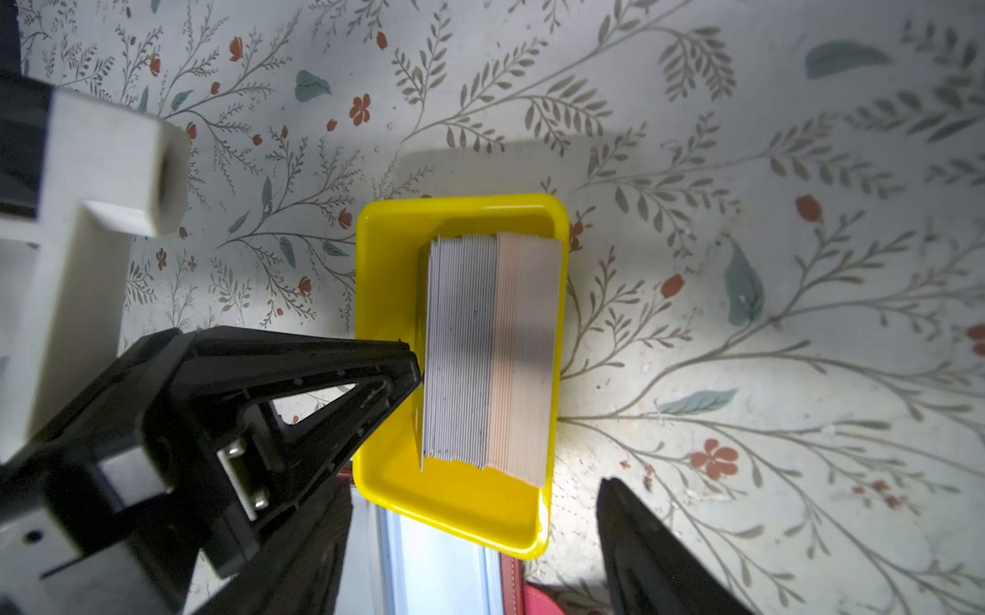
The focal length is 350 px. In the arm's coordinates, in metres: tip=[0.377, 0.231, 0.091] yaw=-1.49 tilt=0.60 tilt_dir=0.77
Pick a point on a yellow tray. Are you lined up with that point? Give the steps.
Yellow tray: pixel (473, 503)
Spot straight below the gripper: (518, 449)
Gap right in the picture ~ -0.026 m
Gap up in the picture ~ -0.035 m
Picture right, in the arm's axes = (cos(yaw), sin(yaw)) = (cos(-1.49), sin(-1.49)) = (0.081, -0.997)
Picture up, in the arm's axes = (-sin(yaw), cos(yaw)) = (0.997, 0.081)
Move = gap right * picture right + gap up * picture up = -0.026 * (0.081, -0.997) + (-0.035) * (0.997, 0.081) = (-0.037, 0.023) m
Goal = tip + move = (0.377, 0.231) + (-0.037, 0.023) = (0.340, 0.254) m
Length of the move = sqrt((-0.037)**2 + 0.023**2) = 0.044 m
Lined up (within 0.02 m)? 0.044 >= 0.02, so no
